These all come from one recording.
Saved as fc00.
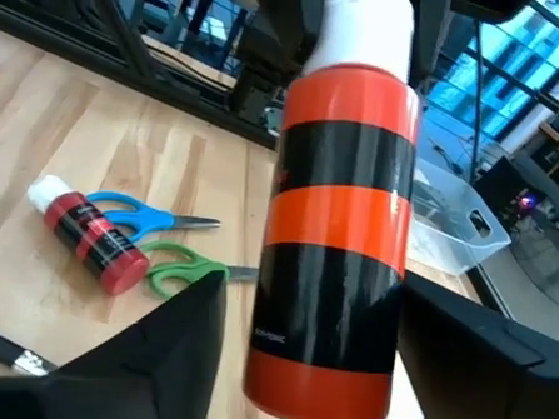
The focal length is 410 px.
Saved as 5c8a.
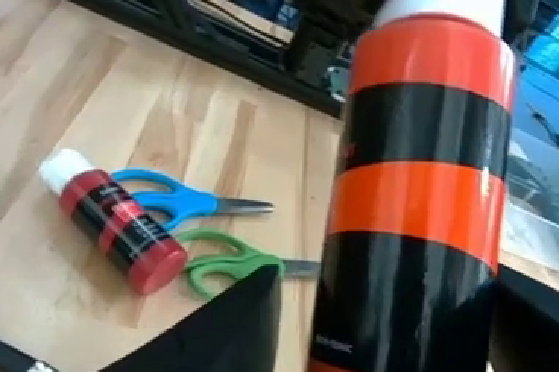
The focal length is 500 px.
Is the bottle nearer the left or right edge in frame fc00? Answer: left
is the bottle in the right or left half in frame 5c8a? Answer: left
